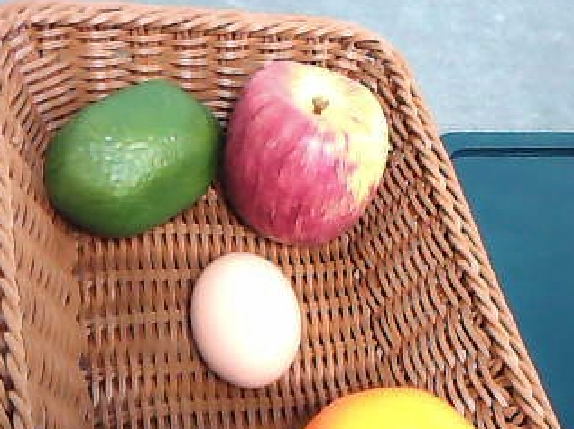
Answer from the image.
Question: Can you tell me whether the red-yellow apple or the pale egg is smaller in real life?
Answer: the pale egg

Question: Is the green avocado-like fruit at (132, 155) wider than a width of 3 in? (Y/N)
Answer: N

Question: Across the image, toward the shallow brown woven wicker basket at (13, 357), which way does the green avocado-like fruit at (132, 155) need to go? Left or right?
Answer: left

Question: To get to the green avocado-like fruit at (132, 155) in this view, which way must the pale egg slide, left or right?
Answer: left

Question: When the shallow brown woven wicker basket at (13, 357) is moved to the red-yellow apple, does it go right or left in the photo?
Answer: right

